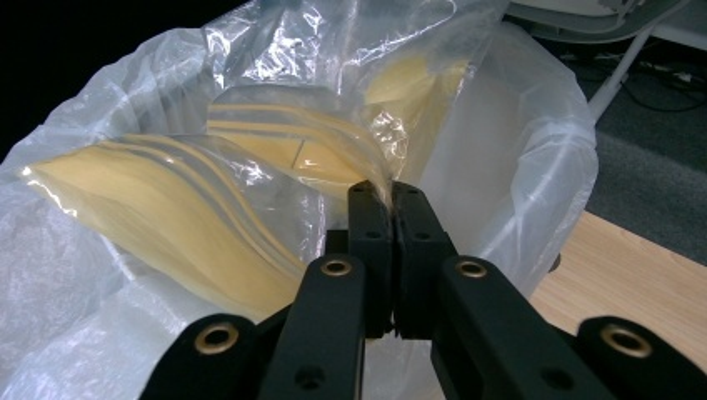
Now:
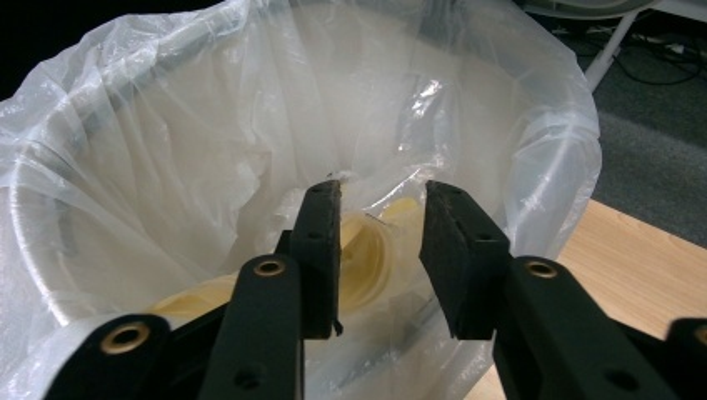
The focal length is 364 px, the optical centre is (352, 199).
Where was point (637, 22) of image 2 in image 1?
[644, 50]
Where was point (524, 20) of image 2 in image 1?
[530, 44]
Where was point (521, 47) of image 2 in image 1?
[527, 66]
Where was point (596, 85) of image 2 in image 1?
[603, 110]
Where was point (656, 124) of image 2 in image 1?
[663, 149]
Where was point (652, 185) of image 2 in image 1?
[659, 210]
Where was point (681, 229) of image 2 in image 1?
[688, 254]
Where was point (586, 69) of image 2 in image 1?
[593, 93]
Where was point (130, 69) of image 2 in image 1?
[180, 75]
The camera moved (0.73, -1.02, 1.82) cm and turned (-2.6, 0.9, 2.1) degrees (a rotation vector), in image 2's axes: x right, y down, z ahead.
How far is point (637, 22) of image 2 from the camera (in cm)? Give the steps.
In image 1: (644, 50)
Lens distortion: small
Corrected for the turn = (644, 50) rotated by (2.6, -0.9, -2.1) degrees = (635, 22)
Parallax in x = 635 - 637 = -2 px, too small to triangulate
Estimated depth: about 151.7 cm
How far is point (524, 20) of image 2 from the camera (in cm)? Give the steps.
In image 1: (530, 44)
Lens distortion: small
Corrected for the turn = (530, 44) rotated by (2.6, -0.9, -2.1) degrees = (520, 19)
Parallax in x = 520 - 524 = -4 px, too small to triangulate
Estimated depth: about 16.0 cm
